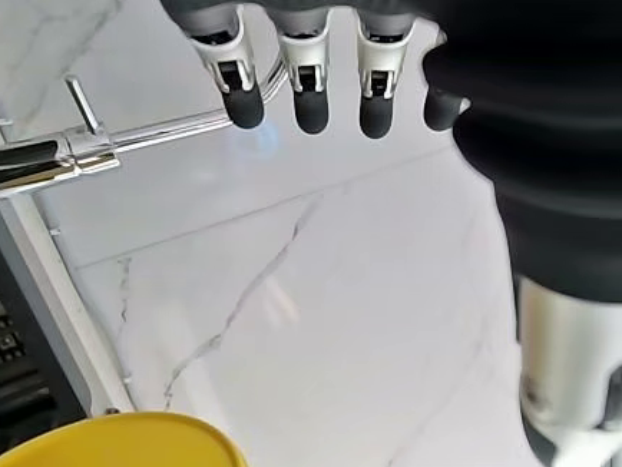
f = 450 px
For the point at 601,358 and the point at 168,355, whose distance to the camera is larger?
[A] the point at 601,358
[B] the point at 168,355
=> B
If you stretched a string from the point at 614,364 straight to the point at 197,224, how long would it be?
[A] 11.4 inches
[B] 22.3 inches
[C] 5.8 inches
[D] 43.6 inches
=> B
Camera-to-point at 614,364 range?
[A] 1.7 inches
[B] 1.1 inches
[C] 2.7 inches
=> C
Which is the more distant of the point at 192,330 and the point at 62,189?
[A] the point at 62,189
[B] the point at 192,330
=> B
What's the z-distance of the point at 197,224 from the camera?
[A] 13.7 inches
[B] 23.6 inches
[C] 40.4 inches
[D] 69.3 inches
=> B
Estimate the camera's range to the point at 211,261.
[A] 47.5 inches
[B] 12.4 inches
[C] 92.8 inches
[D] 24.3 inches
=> D
